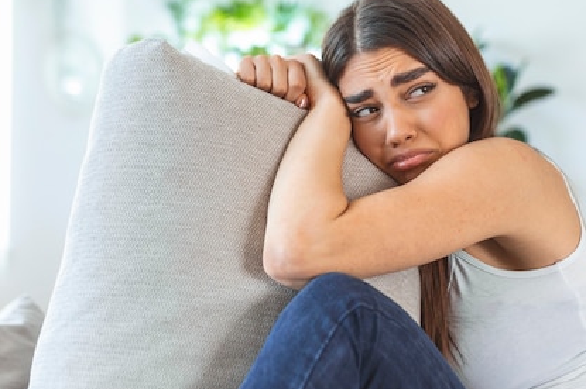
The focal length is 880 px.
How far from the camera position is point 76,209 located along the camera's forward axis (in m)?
1.07

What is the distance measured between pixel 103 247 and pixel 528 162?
1.82 ft

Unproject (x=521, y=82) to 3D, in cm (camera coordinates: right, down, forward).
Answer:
(86, -42, 328)

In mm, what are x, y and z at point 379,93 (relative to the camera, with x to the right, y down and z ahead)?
(123, -144, 1259)

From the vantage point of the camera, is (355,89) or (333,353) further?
(355,89)

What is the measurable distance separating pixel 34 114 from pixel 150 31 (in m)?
0.67

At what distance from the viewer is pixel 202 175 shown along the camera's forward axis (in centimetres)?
105

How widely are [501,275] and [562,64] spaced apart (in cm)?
223

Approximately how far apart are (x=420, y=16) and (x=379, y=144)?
7.6 inches

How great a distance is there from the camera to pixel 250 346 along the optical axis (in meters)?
1.03

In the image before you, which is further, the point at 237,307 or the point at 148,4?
the point at 148,4

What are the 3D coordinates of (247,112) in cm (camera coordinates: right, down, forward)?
(-6, -10, 113)

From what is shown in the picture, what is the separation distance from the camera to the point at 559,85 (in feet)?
10.6

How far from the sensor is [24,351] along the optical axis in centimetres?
141

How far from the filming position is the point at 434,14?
126 centimetres

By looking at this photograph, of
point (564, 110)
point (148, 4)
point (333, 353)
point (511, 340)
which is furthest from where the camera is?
point (148, 4)

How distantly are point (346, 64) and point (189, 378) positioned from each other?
0.55 m

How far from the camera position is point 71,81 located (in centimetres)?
377

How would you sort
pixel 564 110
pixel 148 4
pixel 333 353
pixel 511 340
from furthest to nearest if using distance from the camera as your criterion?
pixel 148 4 > pixel 564 110 > pixel 511 340 > pixel 333 353

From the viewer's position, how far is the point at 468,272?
122 cm

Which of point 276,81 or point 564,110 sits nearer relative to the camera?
point 276,81

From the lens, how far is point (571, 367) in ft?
3.94

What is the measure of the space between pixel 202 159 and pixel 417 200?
0.26m
